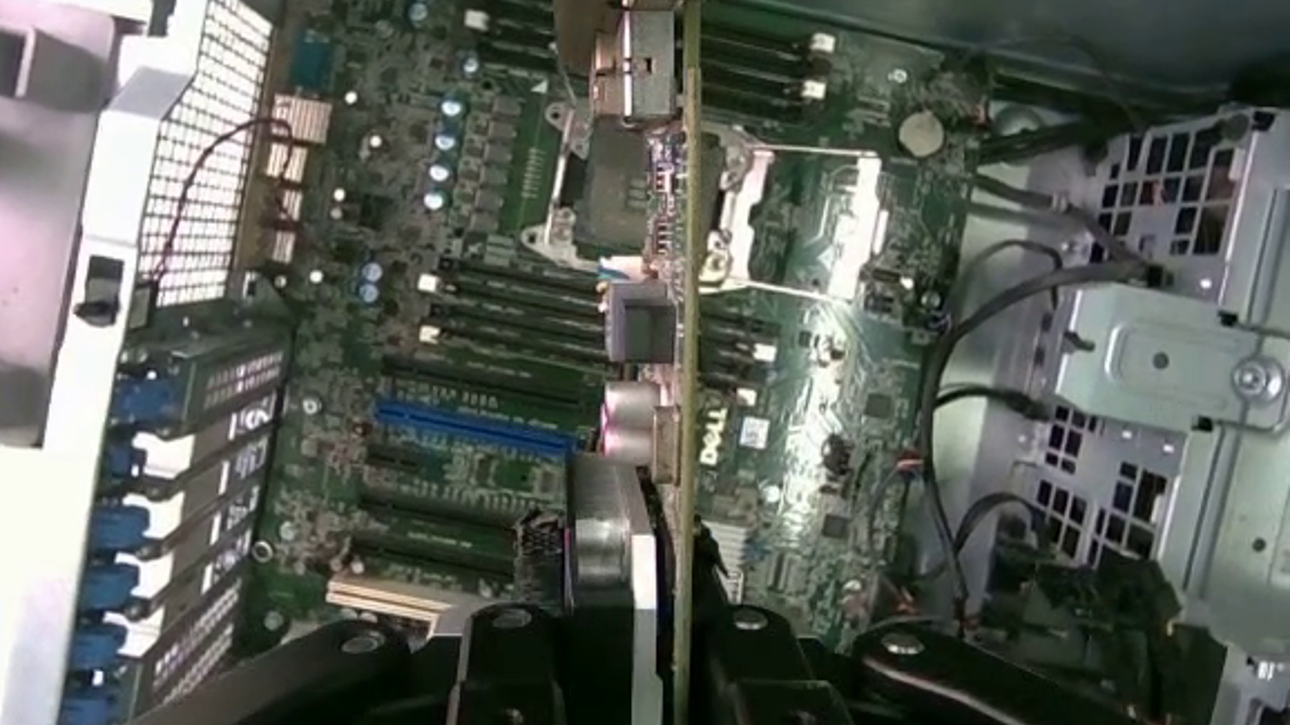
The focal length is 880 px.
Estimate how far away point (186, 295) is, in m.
0.317
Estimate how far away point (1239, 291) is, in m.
0.316
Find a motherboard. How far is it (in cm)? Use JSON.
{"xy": [454, 233], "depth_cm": 39.1}
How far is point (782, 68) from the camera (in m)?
0.384
